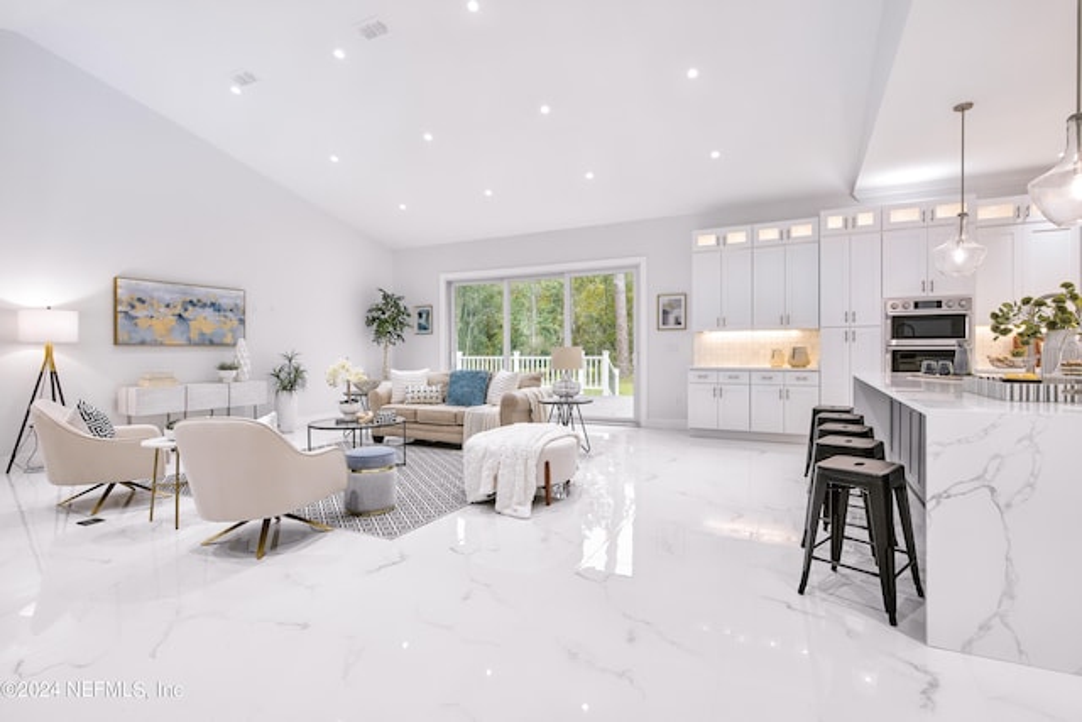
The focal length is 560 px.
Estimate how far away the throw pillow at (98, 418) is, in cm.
412.1
